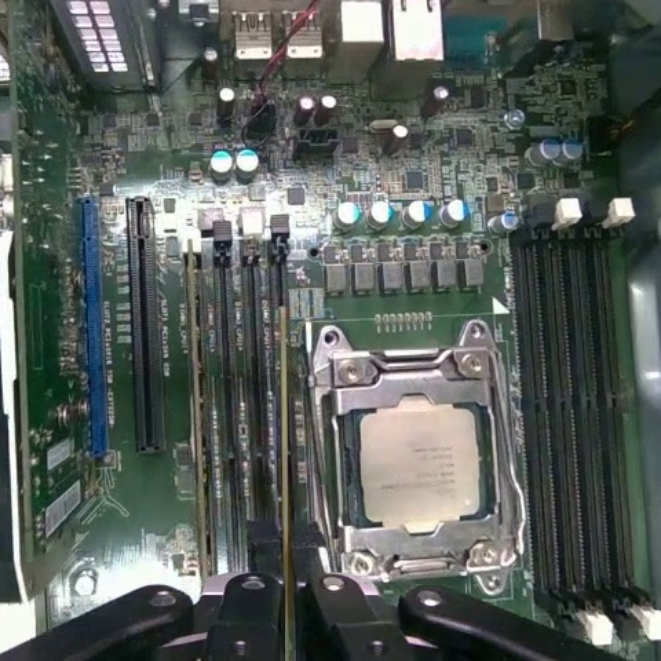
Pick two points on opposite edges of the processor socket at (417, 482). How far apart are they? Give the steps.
Real size: about 8.3 cm
Edge pixels: (413, 351), (421, 578)
Apparent size = sqrt((421 - 413)^2 + (578 - 351)^2) = 227 px
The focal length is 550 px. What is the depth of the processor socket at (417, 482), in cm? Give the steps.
Depth = focal length * real size / apparent size = 550 * 8.3 / 227 = 20.1 cm
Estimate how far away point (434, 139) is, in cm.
21.0
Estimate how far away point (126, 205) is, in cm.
19.4
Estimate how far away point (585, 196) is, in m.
0.208
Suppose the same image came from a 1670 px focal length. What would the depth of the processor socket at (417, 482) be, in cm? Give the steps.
Depth = focal length * real size / apparent size = 1670 * 8.3 / 227 = 61.1 cm
